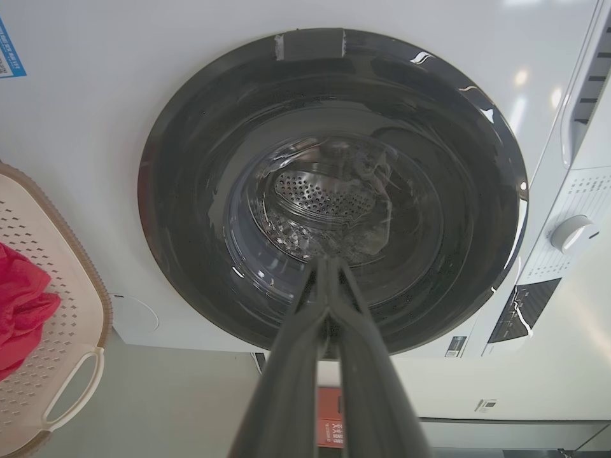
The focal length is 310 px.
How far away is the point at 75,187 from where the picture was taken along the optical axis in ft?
1.483

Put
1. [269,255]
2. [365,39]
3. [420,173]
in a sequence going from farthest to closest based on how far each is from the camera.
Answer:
[269,255] → [420,173] → [365,39]

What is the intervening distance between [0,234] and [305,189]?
15.68 inches

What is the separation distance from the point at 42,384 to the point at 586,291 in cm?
84.8

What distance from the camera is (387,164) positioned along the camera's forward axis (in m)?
0.390

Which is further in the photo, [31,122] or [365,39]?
[31,122]

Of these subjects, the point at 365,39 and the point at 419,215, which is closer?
the point at 365,39

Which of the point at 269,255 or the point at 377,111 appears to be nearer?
the point at 377,111

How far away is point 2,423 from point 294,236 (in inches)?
16.81

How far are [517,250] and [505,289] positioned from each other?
13.2cm

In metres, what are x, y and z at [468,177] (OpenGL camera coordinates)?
(0.189, 0.060, -0.347)

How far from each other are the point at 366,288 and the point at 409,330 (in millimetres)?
93

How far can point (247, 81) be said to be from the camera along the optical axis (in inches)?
12.25

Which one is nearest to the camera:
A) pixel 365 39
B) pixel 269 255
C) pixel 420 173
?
pixel 365 39

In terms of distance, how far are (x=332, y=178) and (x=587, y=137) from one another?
30.5 centimetres

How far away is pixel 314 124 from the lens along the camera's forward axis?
0.353 metres

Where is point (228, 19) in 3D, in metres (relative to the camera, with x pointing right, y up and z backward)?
(-0.074, 0.202, -0.297)

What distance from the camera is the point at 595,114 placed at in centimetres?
30.1

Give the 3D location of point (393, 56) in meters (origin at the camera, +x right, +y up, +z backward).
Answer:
(0.081, 0.159, -0.277)

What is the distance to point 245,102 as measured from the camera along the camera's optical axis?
0.328 meters

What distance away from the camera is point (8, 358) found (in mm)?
387

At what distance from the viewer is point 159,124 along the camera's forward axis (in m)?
0.349

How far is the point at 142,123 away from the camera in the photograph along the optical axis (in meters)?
0.374
